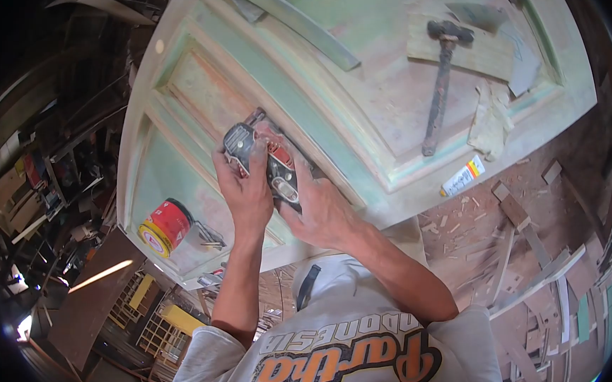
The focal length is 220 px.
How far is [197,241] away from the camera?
2.630 ft

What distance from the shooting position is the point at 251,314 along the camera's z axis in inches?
13.99

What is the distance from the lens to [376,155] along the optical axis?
406 millimetres

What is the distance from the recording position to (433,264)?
5.334 feet

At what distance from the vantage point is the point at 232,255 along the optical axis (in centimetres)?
31.5

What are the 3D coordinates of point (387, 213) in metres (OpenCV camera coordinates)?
(0.187, 0.052, 0.474)

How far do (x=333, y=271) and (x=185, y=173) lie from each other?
541 millimetres

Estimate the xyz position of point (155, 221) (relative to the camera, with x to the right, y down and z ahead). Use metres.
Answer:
(-0.495, 0.097, 0.586)

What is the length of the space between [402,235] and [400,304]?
0.334 m

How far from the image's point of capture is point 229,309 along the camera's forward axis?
33.2 centimetres

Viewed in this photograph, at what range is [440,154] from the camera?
0.359m

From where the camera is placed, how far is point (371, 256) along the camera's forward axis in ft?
0.957

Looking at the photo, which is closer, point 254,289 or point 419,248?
point 254,289

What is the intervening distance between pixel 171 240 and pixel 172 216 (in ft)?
0.272

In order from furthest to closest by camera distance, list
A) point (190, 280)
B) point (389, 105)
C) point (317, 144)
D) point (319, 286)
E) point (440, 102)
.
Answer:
1. point (190, 280)
2. point (319, 286)
3. point (317, 144)
4. point (389, 105)
5. point (440, 102)

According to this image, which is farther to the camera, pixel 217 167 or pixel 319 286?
pixel 319 286

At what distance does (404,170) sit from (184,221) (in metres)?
0.680

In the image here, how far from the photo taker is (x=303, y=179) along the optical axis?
0.313 metres

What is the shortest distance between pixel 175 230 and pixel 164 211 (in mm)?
74

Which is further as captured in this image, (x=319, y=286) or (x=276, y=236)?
(x=276, y=236)

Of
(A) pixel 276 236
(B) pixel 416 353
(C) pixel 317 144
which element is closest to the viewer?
(B) pixel 416 353

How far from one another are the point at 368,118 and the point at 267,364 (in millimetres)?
424

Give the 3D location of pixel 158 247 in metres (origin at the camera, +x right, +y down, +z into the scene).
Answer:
(-0.504, 0.190, 0.597)
